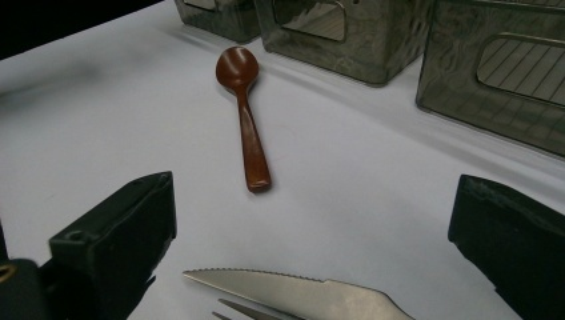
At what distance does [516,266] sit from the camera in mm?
67

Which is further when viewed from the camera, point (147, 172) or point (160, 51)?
point (160, 51)

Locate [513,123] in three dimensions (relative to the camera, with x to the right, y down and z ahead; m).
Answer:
(0.136, -0.021, 0.169)

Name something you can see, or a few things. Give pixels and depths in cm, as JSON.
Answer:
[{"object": "knife", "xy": [293, 292], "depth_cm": 13.2}]

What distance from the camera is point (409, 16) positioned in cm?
21.4

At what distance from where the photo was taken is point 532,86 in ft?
0.680

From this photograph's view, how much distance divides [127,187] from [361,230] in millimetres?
113

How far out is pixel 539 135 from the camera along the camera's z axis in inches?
6.44

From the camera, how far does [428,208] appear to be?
0.150m

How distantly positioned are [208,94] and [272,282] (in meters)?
0.190

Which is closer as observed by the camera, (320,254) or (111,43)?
(320,254)

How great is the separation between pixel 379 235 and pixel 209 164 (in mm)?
121

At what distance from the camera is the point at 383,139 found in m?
0.190

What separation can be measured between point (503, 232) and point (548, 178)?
116 millimetres

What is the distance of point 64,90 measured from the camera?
13.27 inches

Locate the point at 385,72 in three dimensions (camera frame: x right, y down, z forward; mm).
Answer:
(81, -68, 225)

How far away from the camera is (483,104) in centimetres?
17.5

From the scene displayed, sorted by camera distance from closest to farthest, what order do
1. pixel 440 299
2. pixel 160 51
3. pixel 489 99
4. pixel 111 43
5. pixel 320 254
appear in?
pixel 440 299 < pixel 320 254 < pixel 489 99 < pixel 160 51 < pixel 111 43
